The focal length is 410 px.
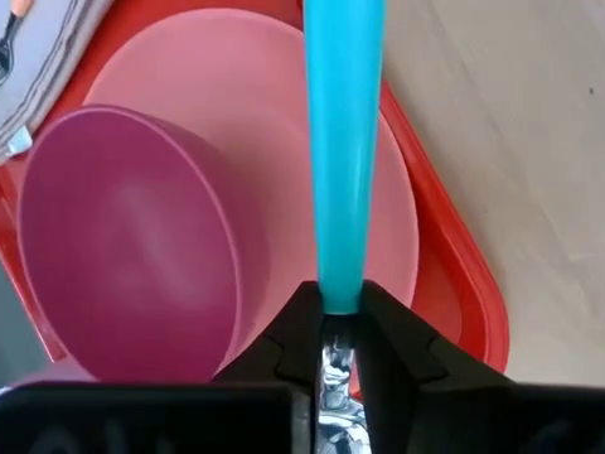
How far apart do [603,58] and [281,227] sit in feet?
0.53

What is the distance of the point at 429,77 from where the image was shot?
0.19 metres

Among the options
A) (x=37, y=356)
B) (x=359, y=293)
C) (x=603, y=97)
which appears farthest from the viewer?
(x=37, y=356)

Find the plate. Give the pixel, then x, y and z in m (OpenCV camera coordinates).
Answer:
(387, 189), at (0.039, -0.017, 0.191)

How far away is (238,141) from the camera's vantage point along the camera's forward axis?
23.0cm

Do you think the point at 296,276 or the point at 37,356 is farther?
the point at 37,356

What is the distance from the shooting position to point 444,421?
0.06 metres

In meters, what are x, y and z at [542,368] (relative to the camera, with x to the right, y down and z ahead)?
(0.114, 0.067, 0.195)

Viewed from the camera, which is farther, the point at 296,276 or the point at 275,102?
the point at 296,276

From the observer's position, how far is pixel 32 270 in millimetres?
224

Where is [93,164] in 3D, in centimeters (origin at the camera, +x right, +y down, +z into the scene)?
(-11.0, -3.3, 21.2)

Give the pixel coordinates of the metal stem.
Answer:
(339, 381)

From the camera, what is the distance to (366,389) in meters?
0.09

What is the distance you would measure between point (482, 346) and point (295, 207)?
115mm

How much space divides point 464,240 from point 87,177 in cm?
19.5

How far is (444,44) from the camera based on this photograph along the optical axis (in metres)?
0.19

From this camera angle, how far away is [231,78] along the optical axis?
21.5cm

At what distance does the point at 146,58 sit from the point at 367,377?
21.7 cm

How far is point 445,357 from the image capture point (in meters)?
0.07
